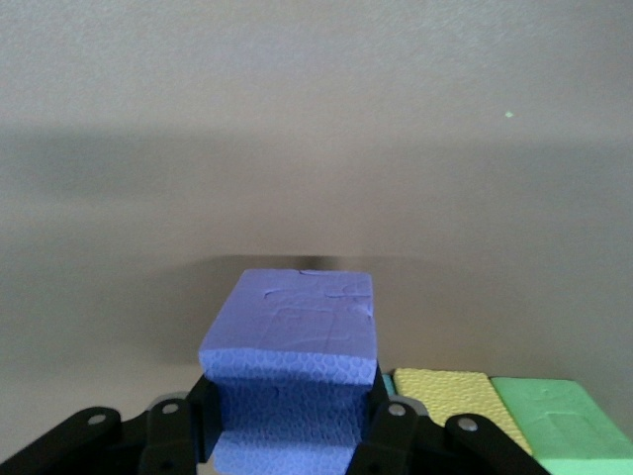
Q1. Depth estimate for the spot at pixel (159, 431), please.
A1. Roughly 102 millimeters from the viewpoint.

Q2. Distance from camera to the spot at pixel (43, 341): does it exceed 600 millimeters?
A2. No

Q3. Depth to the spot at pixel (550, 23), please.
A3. 172 millimeters.

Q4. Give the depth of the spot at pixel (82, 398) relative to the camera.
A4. About 243 millimeters from the camera.

